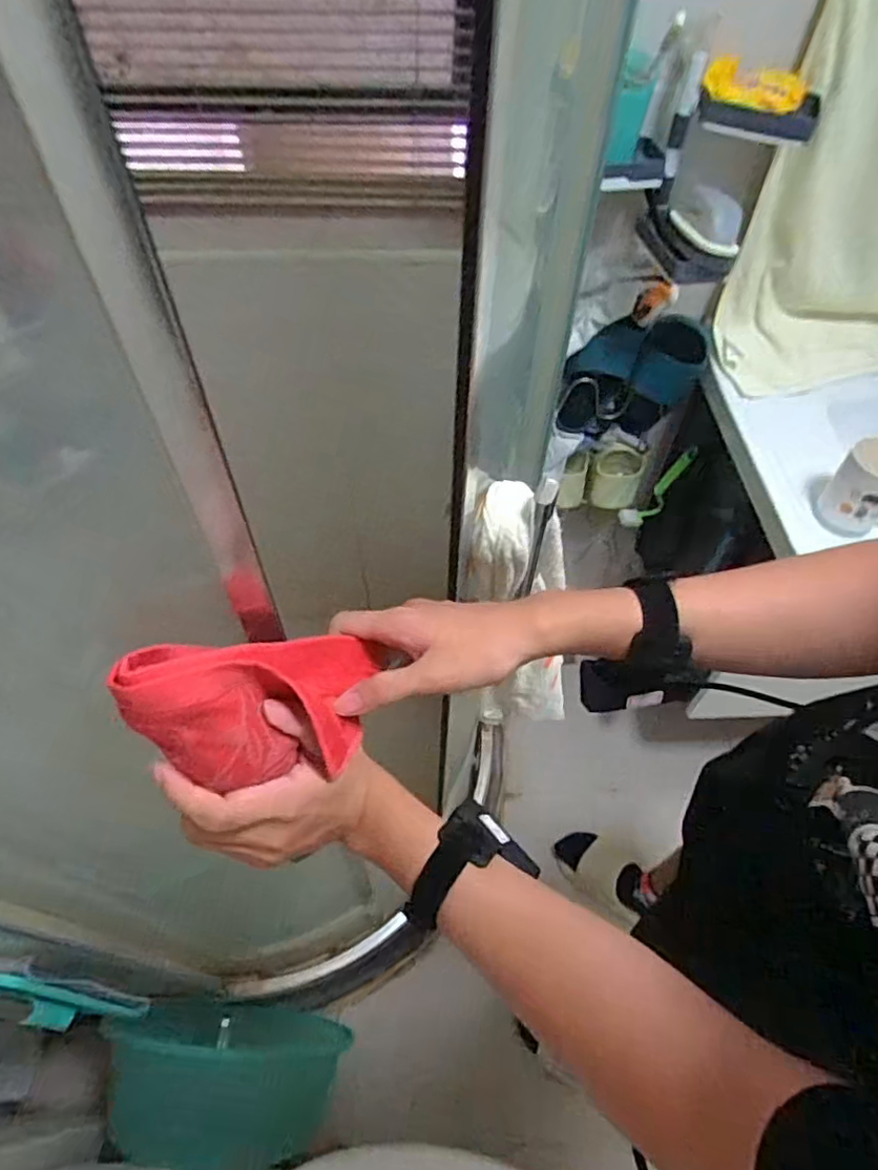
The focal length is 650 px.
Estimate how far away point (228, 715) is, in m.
0.330
